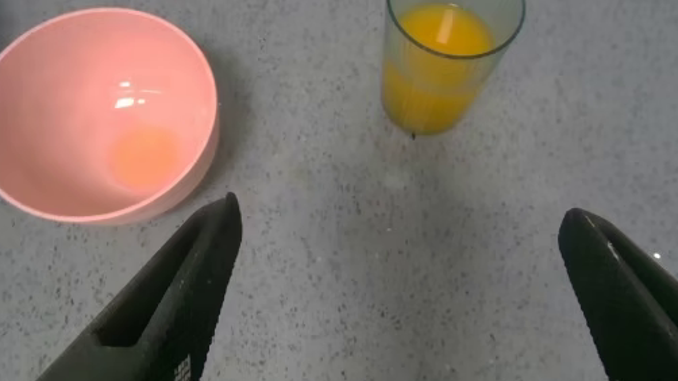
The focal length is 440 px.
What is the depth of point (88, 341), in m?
0.076
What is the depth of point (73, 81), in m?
0.308
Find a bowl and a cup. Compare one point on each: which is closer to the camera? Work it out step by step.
Bowl: pixel (93, 111), depth: about 32.1 cm
Cup: pixel (451, 57), depth: about 25.2 cm
Comparison: 25.2 < 32.1
Answer: cup
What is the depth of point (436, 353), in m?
0.310
